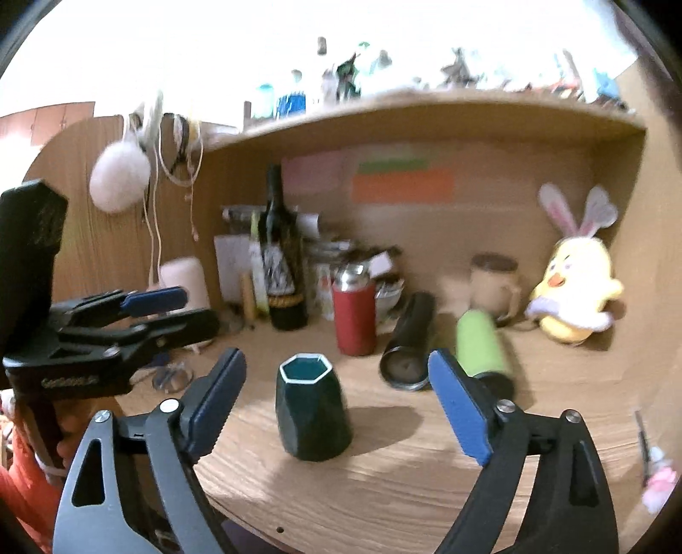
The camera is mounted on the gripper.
Which is the closer of the two, the spot at pixel (415, 475) or the spot at pixel (512, 185)?
=> the spot at pixel (415, 475)
If I'm looking through this camera, how far away is the spot at pixel (258, 442)?
=> 0.230 m
At what distance from the camera does the spot at pixel (315, 340) appear?
=> 0.442 m
Order the spot at pixel (395, 200) and the spot at pixel (325, 347) by distance to the camera: which is closest?
=> the spot at pixel (325, 347)
From this vantage point, how far off is the spot at pixel (140, 409)?
=> 0.252 m
dist the spot at pixel (140, 409) to the spot at pixel (258, 442)?
=> 0.185 m
Measure how far the spot at pixel (315, 340) and the spot at pixel (395, 200) are from each other.
=> 0.316 m
